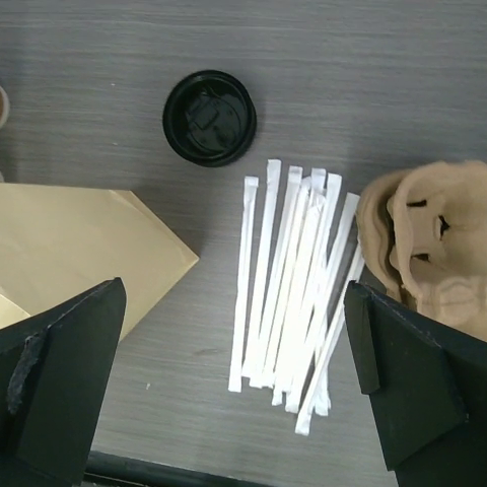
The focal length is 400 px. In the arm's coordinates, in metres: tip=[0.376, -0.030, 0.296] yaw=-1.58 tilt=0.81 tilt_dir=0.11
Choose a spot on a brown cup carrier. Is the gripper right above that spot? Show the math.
Brown cup carrier: pixel (434, 233)
Where the gripper would land: (272, 242)
Gap right in the image ~ 0.145 m
Gap up in the image ~ 0.014 m
Image right, in the arm's axes = (cos(yaw), sin(yaw)) = (cos(-1.58), sin(-1.58)) = (-0.009, -1.000)
Image up, in the arm's axes = (-sin(yaw), cos(yaw)) = (1.000, -0.009)
Move = gap right * image right + gap up * image up = 0.145 * (-0.009, -1.000) + 0.014 * (1.000, -0.009) = (0.013, -0.145) m
Goal = tip + move = (0.376, -0.030) + (0.013, -0.145) = (0.389, -0.175) m
Length of the move = sqrt(0.013**2 + (-0.145)**2) = 0.146 m
Lined up (within 0.02 m)? 0.146 >= 0.02, so no
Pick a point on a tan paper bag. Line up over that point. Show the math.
Tan paper bag: pixel (8, 251)
Where the gripper would land: (272, 242)
Gap right in the image ~ -0.125 m
Gap up in the image ~ 0.010 m, after correcting for the viewing angle (in raw pixels, the point is below the landing spot)
Image right, in the arm's axes = (cos(yaw), sin(yaw)) = (cos(-1.58), sin(-1.58)) = (-0.009, -1.000)
Image up, in the arm's axes = (-sin(yaw), cos(yaw)) = (1.000, -0.009)
Move = gap right * image right + gap up * image up = -0.125 * (-0.009, -1.000) + 0.010 * (1.000, -0.009) = (0.011, 0.125) m
Goal = tip + move = (0.376, -0.030) + (0.011, 0.125) = (0.387, 0.095) m
Length of the move = sqrt(0.011**2 + 0.125**2) = 0.125 m
Already lined up (within 0.02 m)? 0.125 >= 0.02, so no
